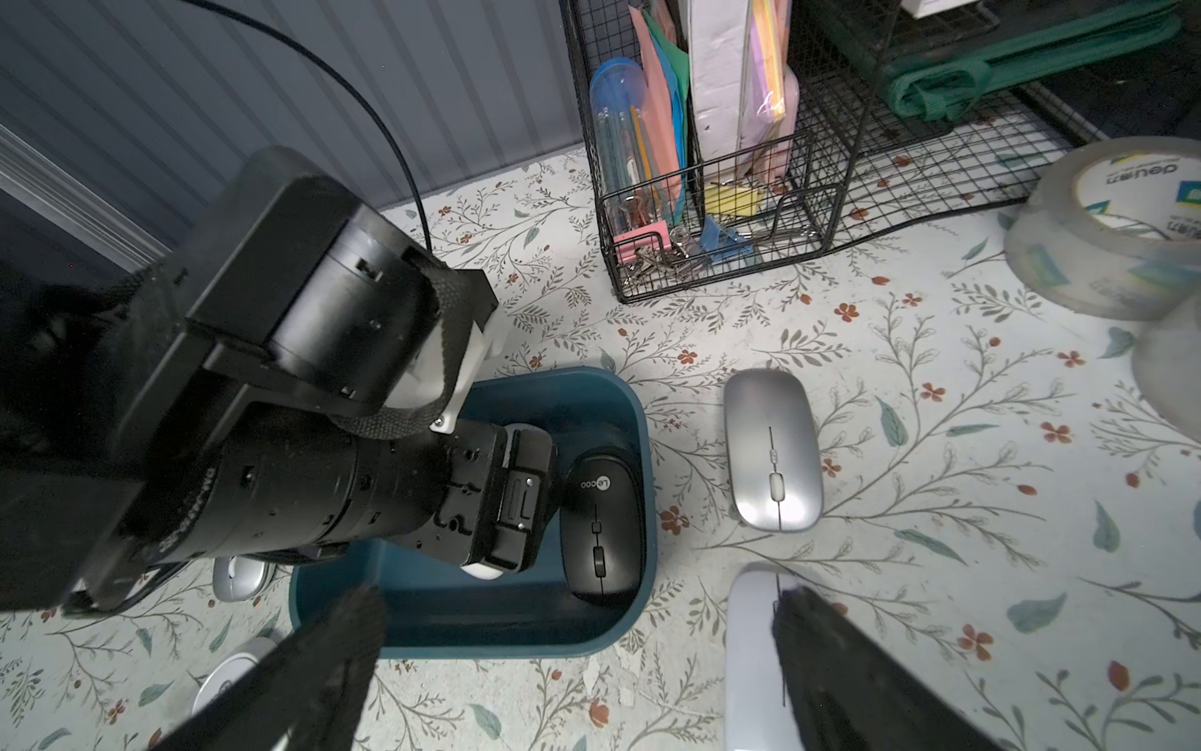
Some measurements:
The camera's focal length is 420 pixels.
- width of the silver mouse at 769,418? Report lengths in centimetres.
- Probably around 5.6 cm.
- Quick question, how long is the silver mouse at 769,418? Report lengths in centimetres.
- It measures roughly 10.6 cm.
- how far apart the black mouse at 602,536 and the silver mouse at 769,418
Report lengths in centimetres.
- They're about 13.5 cm apart.
